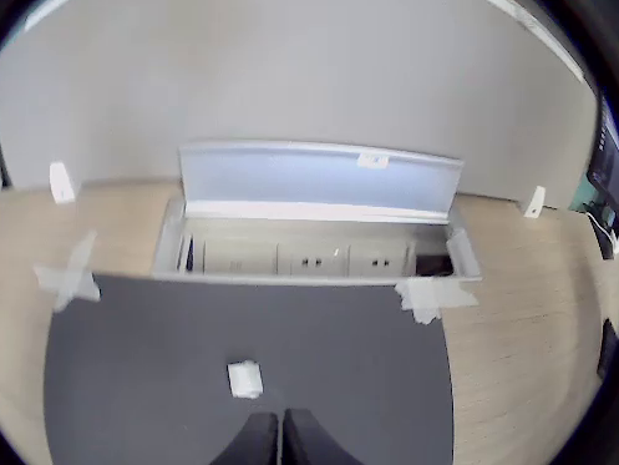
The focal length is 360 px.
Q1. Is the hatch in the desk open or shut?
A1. It's open.

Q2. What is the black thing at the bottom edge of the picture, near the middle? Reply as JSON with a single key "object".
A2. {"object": "robot gripper"}

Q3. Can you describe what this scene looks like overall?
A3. A black gripper reaches in over a dark mat taped to a light wood-look desk, with a small white object lying on the mat. Behind the mat, a hatch in the desk is open, showing a recessed compartment with what look like power sockets. A plain grey panel stands at the back of the desk.

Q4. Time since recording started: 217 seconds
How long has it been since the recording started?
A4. It has been 217 seconds since the recording started.

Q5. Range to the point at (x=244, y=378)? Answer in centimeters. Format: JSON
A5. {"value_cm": 24.7}

